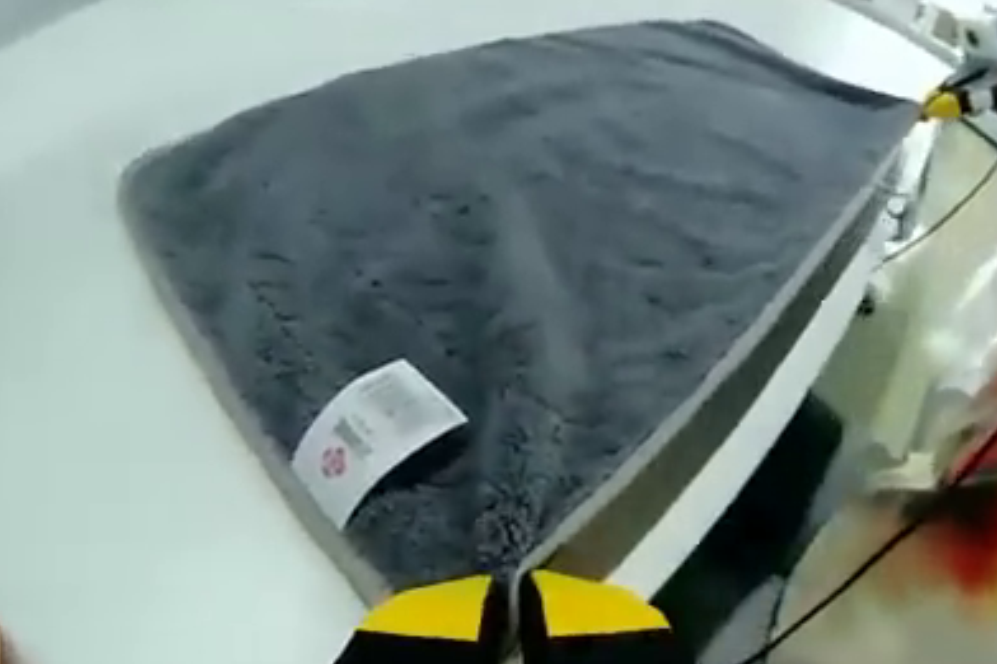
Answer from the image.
For my depth test, please say which of the dark grey towel and the white care label is the farther object.
A. the white care label
B. the dark grey towel
Answer: B.
Work out how far the white care label near (390, 410) is from the dark grey towel near (573, 220).
A. 0.220 metres
B. 0.402 metres
C. 0.121 metres
Answer: C.
How long is the white care label from one end to the other?
A. 0.047 metres
B. 0.095 metres
Answer: A.
